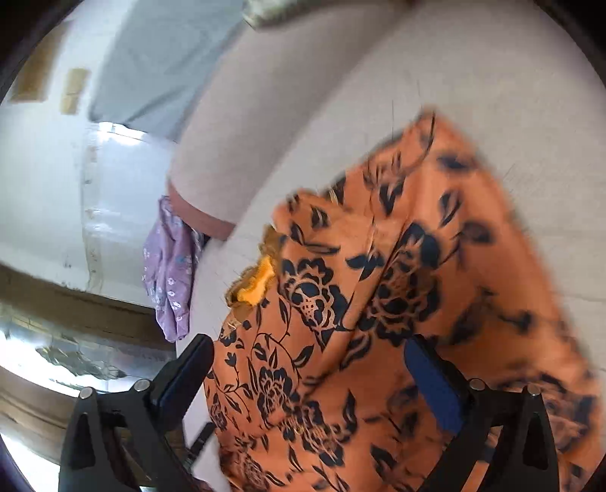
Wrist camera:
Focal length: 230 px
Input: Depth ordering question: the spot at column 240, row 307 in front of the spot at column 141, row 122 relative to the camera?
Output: Yes
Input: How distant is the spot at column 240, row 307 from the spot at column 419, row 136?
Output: 10.8 inches
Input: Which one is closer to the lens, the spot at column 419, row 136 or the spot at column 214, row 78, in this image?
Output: The spot at column 419, row 136
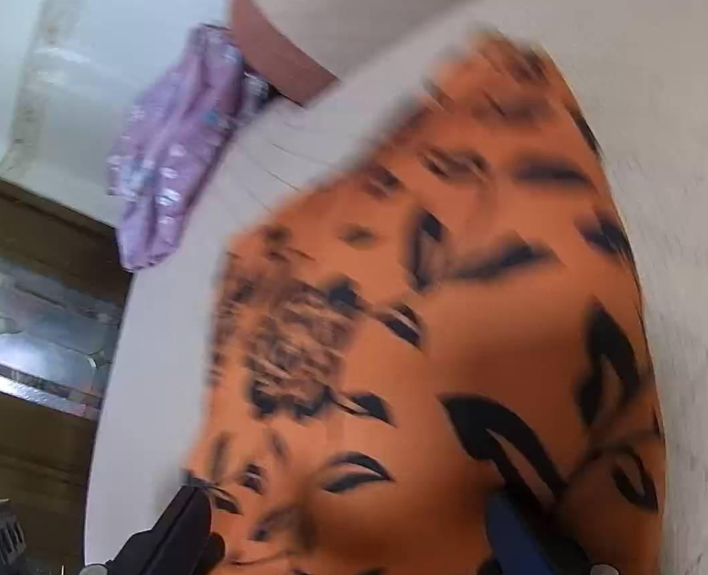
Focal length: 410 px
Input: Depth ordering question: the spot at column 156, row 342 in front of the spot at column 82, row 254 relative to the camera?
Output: Yes
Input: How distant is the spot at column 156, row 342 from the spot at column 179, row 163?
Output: 10.3 inches
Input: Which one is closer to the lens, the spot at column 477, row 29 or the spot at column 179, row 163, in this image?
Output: The spot at column 477, row 29
